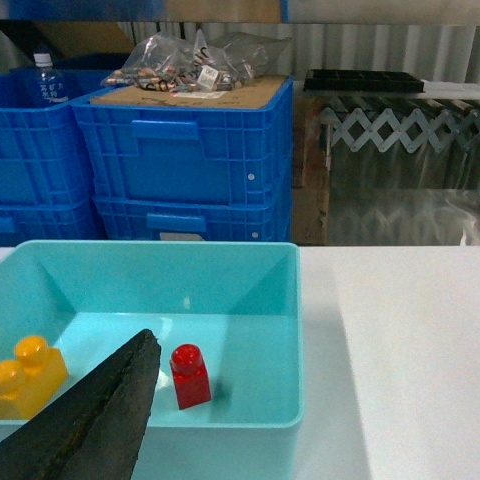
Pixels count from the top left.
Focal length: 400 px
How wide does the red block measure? 0.029 m.
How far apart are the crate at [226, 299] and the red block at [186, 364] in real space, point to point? 0.134 m.
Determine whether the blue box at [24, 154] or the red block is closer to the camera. The red block.
